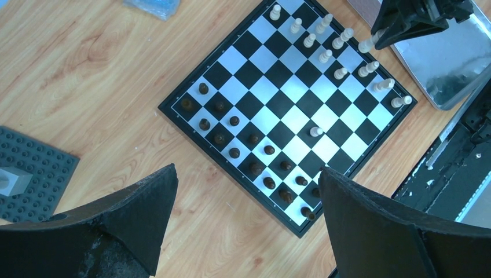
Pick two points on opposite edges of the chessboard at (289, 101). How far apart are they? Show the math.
True size ≈ 31.2 cm
Edges: (224, 41), (361, 167)
Size in pixels = √((361 − 224)² + (167 − 41)²) = 186 px
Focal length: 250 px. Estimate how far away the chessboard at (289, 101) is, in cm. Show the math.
Distance from the camera = focal length × true size ÷ size in pixels = 250 × 31.2 ÷ 186 = 41.9 cm
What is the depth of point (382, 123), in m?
0.431
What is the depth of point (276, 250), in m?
0.429
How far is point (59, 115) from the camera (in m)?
0.402
